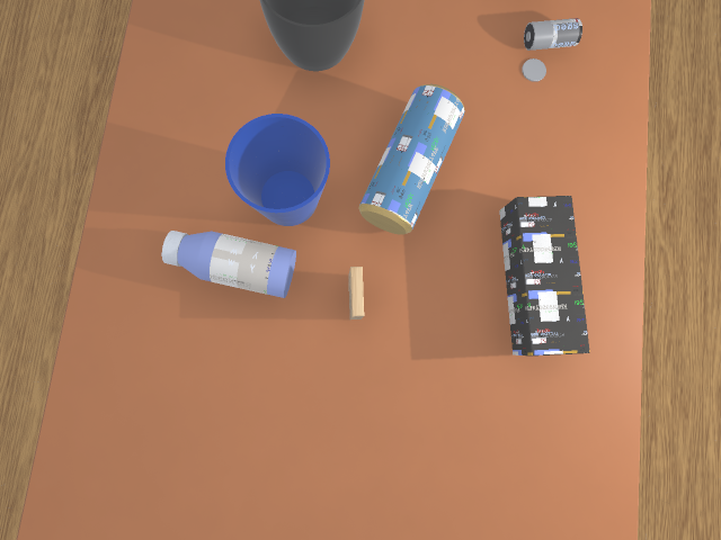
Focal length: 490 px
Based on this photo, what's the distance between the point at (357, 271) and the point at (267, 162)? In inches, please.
5

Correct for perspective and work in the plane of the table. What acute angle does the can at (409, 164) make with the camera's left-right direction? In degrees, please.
66

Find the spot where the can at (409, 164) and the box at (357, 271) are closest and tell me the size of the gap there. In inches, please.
2

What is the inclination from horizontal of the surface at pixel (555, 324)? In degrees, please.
0

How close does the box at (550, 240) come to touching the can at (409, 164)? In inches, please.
3

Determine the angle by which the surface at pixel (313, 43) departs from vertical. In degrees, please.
3

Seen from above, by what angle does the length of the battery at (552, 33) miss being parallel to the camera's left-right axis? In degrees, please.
8

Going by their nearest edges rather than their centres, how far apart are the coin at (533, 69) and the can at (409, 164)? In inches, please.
4

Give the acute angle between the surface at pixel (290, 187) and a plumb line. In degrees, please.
90

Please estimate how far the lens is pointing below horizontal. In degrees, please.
81

